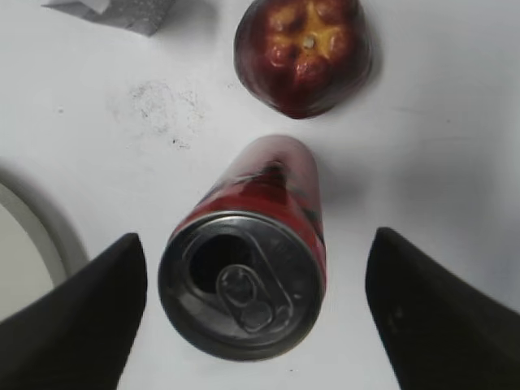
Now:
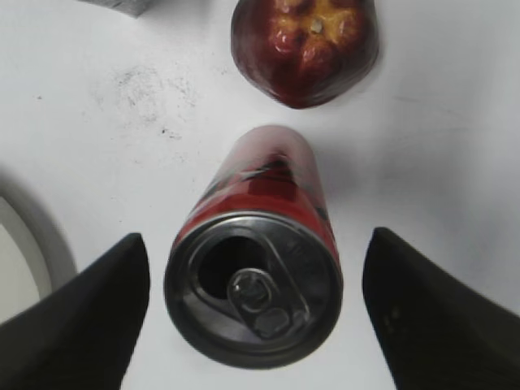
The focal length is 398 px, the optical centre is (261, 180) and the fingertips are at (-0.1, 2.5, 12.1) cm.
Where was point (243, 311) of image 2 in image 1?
[230, 305]
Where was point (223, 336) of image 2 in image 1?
[212, 329]
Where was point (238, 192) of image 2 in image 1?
[229, 193]
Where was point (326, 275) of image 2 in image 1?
[308, 272]
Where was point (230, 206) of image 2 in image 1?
[220, 207]
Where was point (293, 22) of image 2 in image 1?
[287, 39]
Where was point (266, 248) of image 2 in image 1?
[251, 245]
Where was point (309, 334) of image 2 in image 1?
[293, 329]
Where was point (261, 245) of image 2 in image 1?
[248, 243]
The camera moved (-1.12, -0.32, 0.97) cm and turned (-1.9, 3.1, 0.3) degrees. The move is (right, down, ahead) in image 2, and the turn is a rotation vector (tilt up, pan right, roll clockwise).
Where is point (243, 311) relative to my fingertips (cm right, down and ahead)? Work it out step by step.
Same point in image 1: (230, 305)
Lens distortion: small
Without the rotation = (230, 305) rotated by (1.9, -3.1, -0.3) degrees = (209, 292)
Shift in x = 209 - 243 = -34 px
Pixels from centre = 209 - 261 = -52 px
Depth = (focal length * move right - pixels from centre * move ahead) / shift = (398 * (-1.12) - (-52) * 0.97) / (-34) = (-445.76 - (-50.44)) / (-34) = -395.32 / (-34) = 11.6 cm
Right of the camera = (x - centre x) * depth / focal length = (243 - 261) * 11.6 / 398 = -0.5 cm
Down from the camera = (y - centre y) * depth / focal length = (311 - 180) * 11.6 / 398 = 3.8 cm
Offset = (right, down, depth) - fingertips = (-0.5, 3.8, 11.6) - (-0.1, 2.5, 12.1) = (-0.4, 1.3, -0.5) cm
Would the fingertips close on that exact spot? yes
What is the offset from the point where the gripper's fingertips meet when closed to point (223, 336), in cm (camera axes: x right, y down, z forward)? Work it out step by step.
Same point in image 1: (212, 329)
Lens distortion: small
Without the rotation = (212, 329) rotated by (1.9, -3.1, -0.3) degrees = (191, 316)
Shift in x = 191 - 223 = -32 px
Pixels from centre = 191 - 261 = -70 px
Depth = (focal length * move right - pixels from centre * move ahead) / shift = (398 * (-1.12) - (-70) * 0.97) / (-32) = (-445.76 - (-67.9)) / (-32) = -377.86 / (-32) = 11.8 cm
Right of the camera = (x - centre x) * depth / focal length = (223 - 261) * 11.8 / 398 = -1.1 cm
Down from the camera = (y - centre y) * depth / focal length = (336 - 180) * 11.8 / 398 = 4.6 cm
Offset = (right, down, depth) - fingertips = (-1.1, 4.6, 11.8) - (-0.1, 2.5, 12.1) = (-1.0, 2.1, -0.3) cm
Would the fingertips close on that exact spot? maybe
